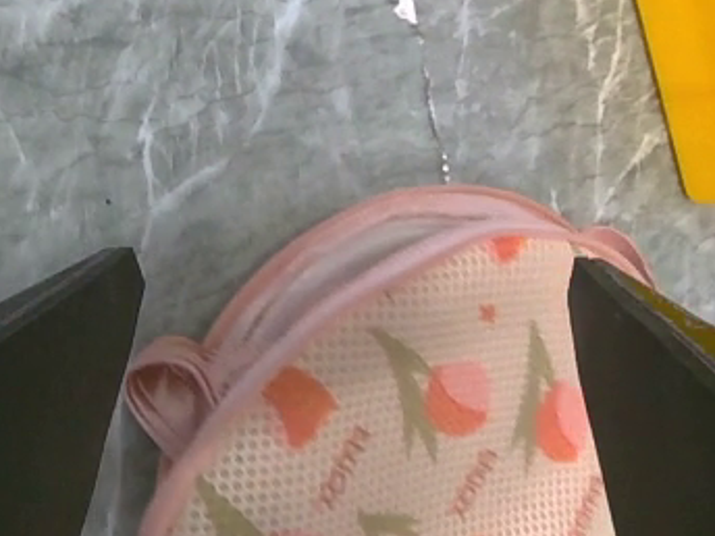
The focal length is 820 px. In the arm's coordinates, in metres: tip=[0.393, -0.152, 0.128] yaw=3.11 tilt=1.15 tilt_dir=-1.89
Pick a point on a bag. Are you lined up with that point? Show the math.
Bag: pixel (379, 491)
Where the gripper would land if lowered straight down: (160, 292)
Error right in the picture ~ 0.053 m
Error up in the picture ~ -0.054 m
Picture right, in the arm's axes = (cos(yaw), sin(yaw)) = (cos(3.11), sin(3.11)) = (-1.000, 0.032)
Picture up, in the arm's axes = (-sin(yaw), cos(yaw)) = (-0.032, -1.000)
Move = error right * picture right + error up * picture up = 0.053 * (-1.000, 0.032) + (-0.054) * (-0.032, -1.000) = (-0.051, 0.056) m
Target = tip + move = (0.393, -0.152) + (-0.051, 0.056) = (0.342, -0.096) m
Length of the move = sqrt((-0.051)**2 + 0.056**2) = 0.076 m
Lined up (within 0.02 m)? 0.076 >= 0.02, so no
